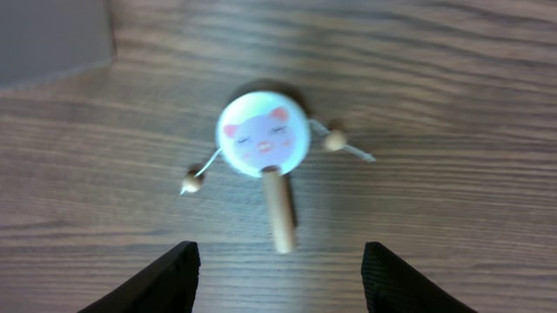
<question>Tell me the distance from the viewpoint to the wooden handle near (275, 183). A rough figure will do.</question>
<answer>Estimated at 0.16 m.</answer>
